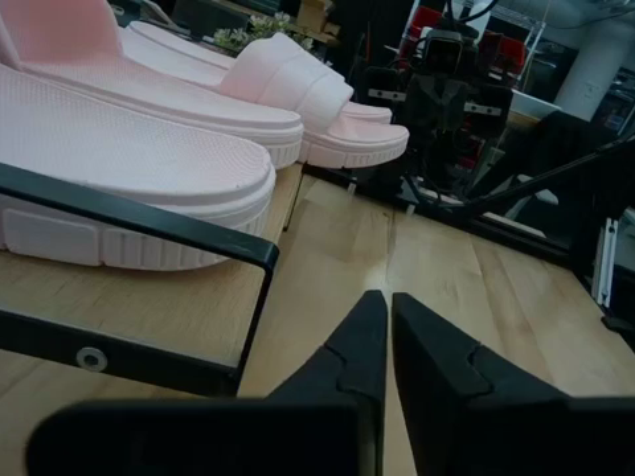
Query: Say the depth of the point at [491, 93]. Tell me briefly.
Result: The camera depth at the point at [491, 93] is 518 millimeters.
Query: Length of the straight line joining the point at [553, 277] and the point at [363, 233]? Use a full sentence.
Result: A string stretched from the point at [553, 277] to the point at [363, 233] would measure 346 millimeters.
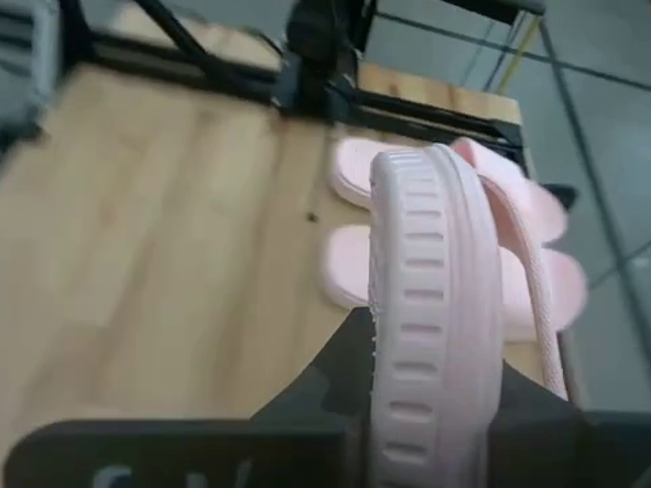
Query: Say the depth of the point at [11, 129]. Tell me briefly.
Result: The camera depth at the point at [11, 129] is 609 millimeters.
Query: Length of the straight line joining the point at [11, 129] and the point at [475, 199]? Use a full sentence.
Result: A string stretched from the point at [11, 129] to the point at [475, 199] would measure 709 millimeters.
